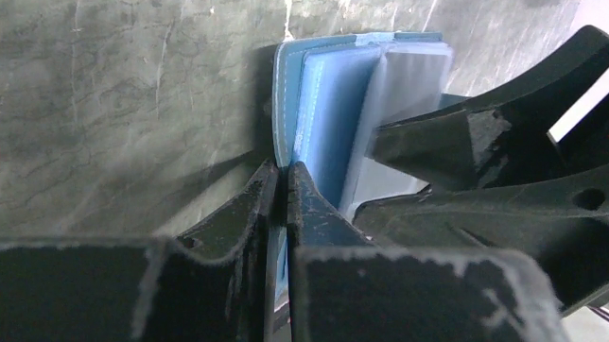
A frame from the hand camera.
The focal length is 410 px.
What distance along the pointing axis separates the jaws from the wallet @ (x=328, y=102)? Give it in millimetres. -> About 25 millimetres.
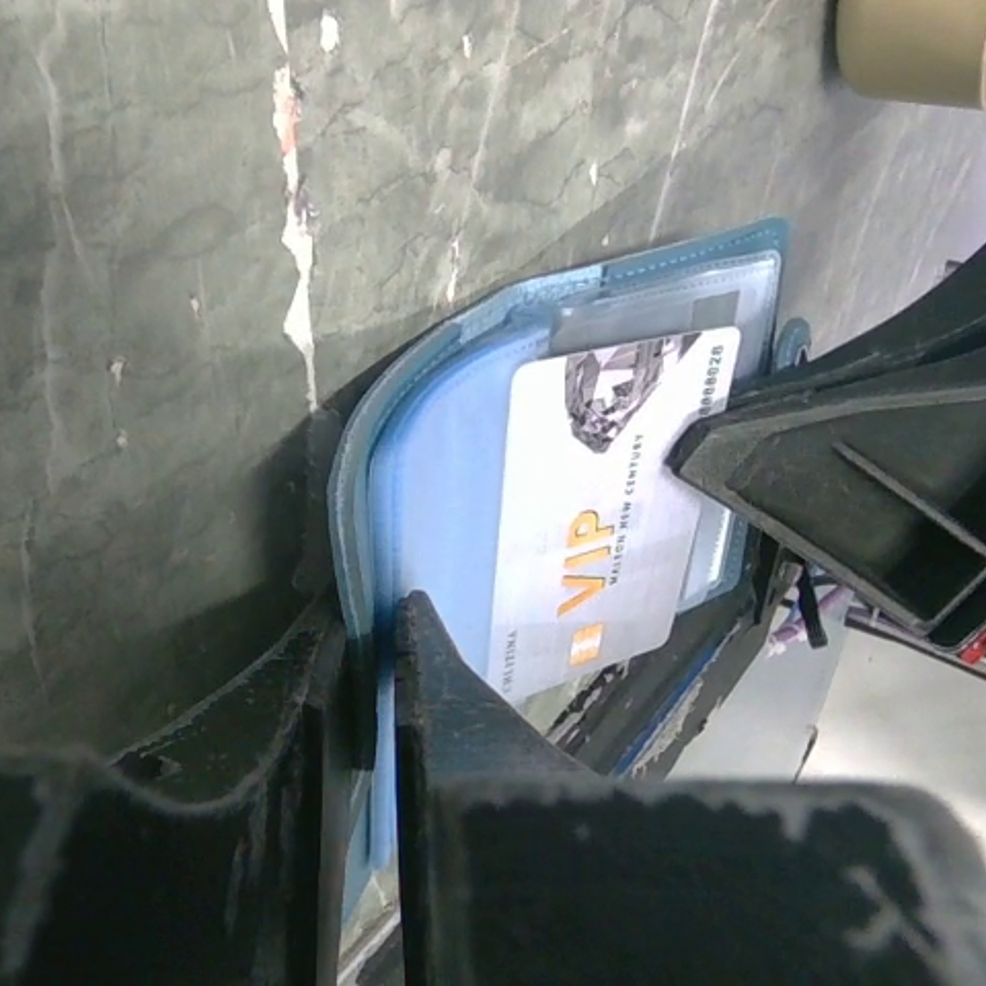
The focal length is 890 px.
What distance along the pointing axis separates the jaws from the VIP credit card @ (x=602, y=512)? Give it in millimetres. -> About 36 millimetres.
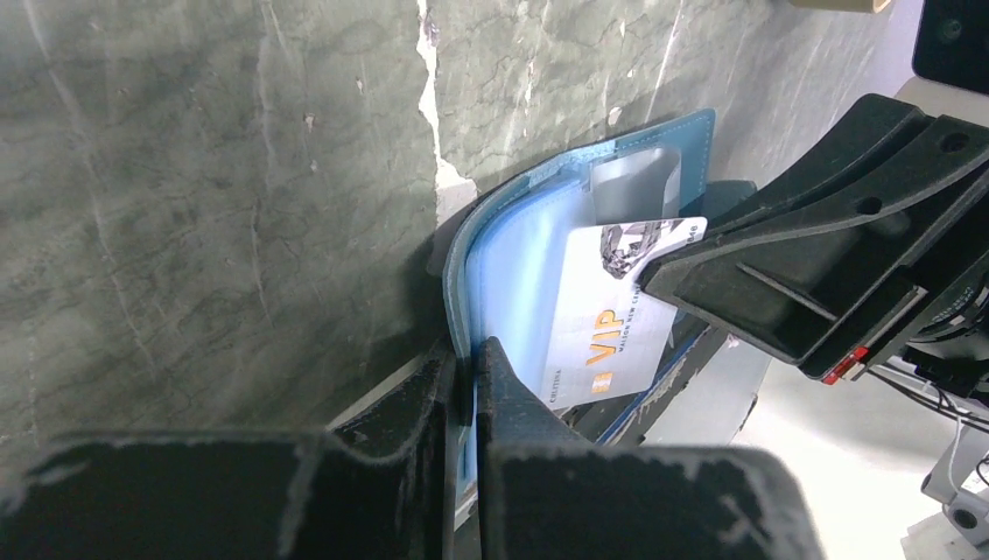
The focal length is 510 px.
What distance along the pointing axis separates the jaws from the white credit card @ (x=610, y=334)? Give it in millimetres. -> About 26 millimetres.
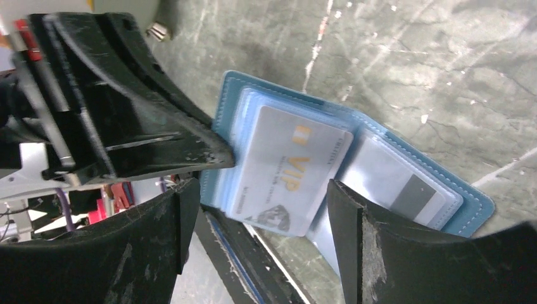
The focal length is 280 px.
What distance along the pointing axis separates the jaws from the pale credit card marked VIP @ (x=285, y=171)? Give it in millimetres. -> About 16 millimetres.
